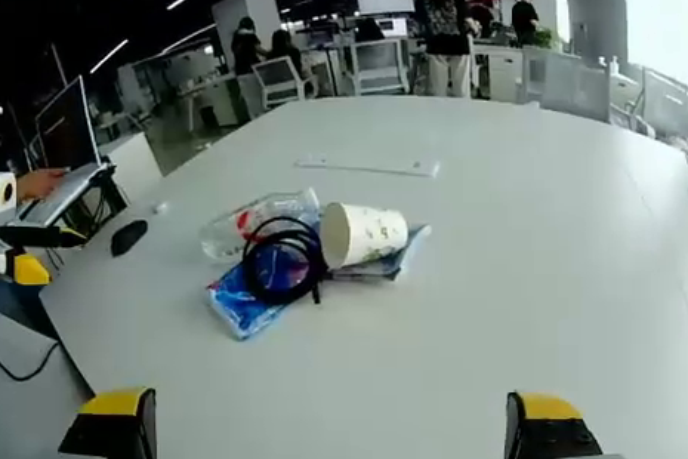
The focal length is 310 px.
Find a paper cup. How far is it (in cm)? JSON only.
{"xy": [360, 234], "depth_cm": 31.4}
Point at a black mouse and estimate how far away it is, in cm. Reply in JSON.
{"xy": [129, 234], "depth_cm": 55.9}
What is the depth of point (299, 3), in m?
2.854
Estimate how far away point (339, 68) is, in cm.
333.5
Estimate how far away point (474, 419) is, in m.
0.215
